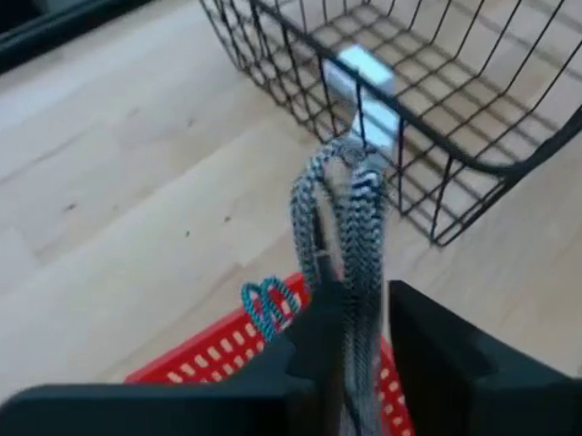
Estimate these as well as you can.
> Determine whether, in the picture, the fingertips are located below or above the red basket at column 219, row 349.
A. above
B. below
A
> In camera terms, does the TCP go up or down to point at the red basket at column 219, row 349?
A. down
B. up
A
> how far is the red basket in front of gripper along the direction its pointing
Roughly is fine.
2 in
